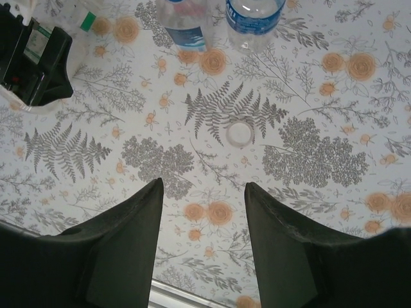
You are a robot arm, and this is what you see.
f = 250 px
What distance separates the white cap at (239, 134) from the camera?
39.1 cm from the camera.

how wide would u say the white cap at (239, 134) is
Probably around 4.1 cm.

